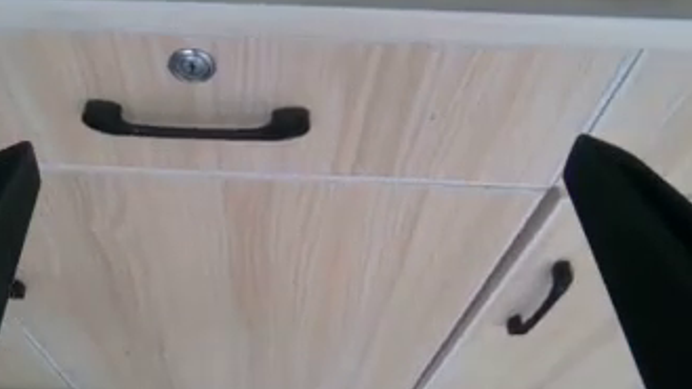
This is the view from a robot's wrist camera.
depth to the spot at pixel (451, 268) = 549 mm
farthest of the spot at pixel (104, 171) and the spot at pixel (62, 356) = The spot at pixel (62, 356)
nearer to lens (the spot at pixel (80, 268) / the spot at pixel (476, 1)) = The spot at pixel (476, 1)
